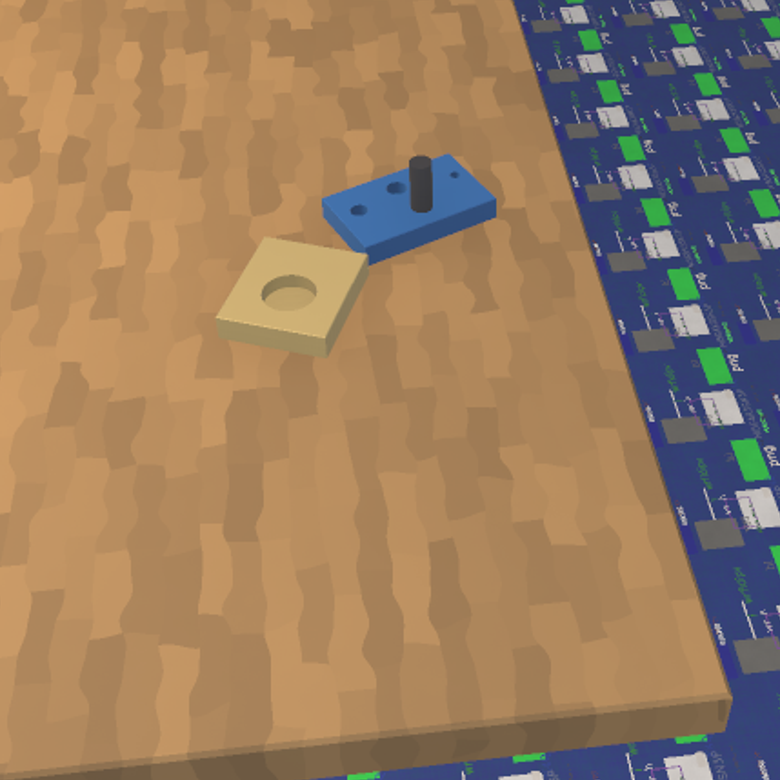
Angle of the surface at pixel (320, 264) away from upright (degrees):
90°
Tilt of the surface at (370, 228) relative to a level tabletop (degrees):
0°
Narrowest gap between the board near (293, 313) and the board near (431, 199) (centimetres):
0.6 centimetres
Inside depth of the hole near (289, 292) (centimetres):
0.9 centimetres
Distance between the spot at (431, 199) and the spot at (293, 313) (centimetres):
11.7 centimetres
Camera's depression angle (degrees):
45°
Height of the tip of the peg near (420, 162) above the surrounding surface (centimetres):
3.1 centimetres
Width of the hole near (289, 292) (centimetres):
3.0 centimetres
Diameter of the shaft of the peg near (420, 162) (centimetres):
1.3 centimetres
